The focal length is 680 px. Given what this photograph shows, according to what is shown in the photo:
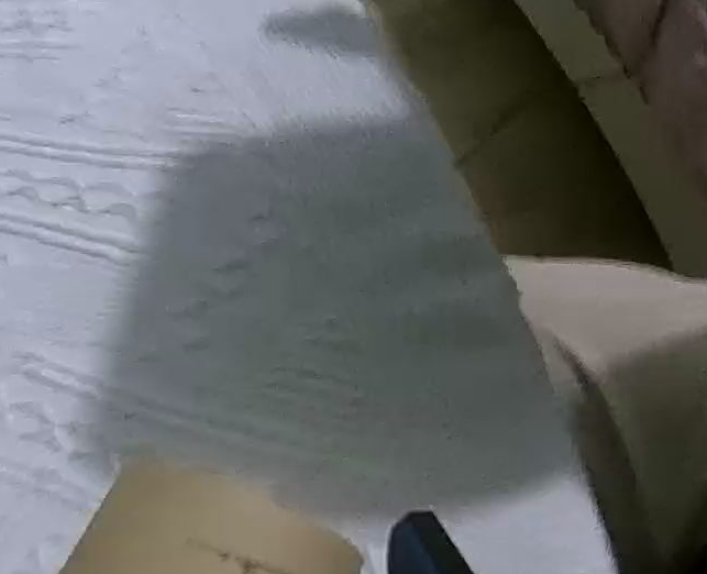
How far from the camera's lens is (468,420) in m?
0.163

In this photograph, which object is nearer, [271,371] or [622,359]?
[271,371]

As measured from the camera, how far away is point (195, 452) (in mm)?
163

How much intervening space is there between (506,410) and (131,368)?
0.098 meters

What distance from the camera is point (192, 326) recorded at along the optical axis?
0.578 feet

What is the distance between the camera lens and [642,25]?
0.638m

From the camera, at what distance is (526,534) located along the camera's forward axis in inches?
5.95

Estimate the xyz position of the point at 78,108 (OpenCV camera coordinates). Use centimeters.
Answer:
(-8.9, -6.2, 20.9)

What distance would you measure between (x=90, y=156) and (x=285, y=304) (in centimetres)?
8.3

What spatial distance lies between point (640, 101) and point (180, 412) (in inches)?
28.75

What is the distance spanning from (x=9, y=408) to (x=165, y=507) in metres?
0.090

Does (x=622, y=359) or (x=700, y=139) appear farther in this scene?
(x=700, y=139)

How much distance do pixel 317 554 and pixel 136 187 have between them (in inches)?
5.06

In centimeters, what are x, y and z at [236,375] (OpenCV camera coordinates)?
(-3.0, 2.3, 17.0)

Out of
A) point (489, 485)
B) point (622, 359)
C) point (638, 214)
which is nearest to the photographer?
point (489, 485)

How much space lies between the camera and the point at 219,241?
7.31 inches

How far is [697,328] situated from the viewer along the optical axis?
0.352m

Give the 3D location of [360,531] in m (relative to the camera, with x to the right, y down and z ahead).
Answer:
(0.003, 0.057, 0.153)

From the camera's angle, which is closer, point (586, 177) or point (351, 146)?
point (351, 146)

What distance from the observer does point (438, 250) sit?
181 mm

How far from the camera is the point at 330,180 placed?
7.51 inches

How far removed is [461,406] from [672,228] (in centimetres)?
69.2

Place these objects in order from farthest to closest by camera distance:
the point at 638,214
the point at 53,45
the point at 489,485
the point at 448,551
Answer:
the point at 638,214, the point at 53,45, the point at 489,485, the point at 448,551
